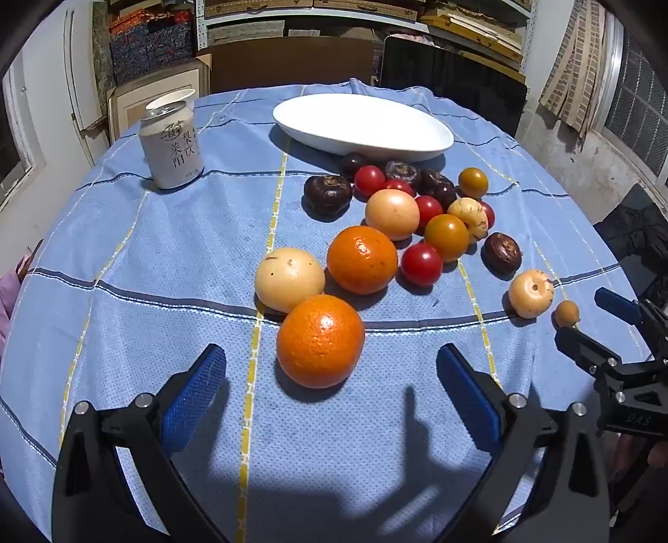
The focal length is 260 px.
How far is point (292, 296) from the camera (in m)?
0.14
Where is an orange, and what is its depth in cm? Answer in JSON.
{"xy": [321, 336], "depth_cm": 10.7}
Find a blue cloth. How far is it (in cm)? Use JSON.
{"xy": [142, 276], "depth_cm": 16.7}
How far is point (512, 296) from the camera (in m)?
0.17
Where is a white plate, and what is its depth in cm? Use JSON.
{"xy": [381, 129], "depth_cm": 34.6}
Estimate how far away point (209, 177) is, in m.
0.25
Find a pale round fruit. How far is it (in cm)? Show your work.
Position in the image: (288, 276)
Edge pixels: (257, 295), (317, 260)
Size in pixels = sqrt((317 - 257)^2 + (295 - 260)^2) = 69 px
Real size: about 4.1 cm
Distance = focal length * real size / size in pixels = 260 * 4.1 / 69 = 15.4 cm
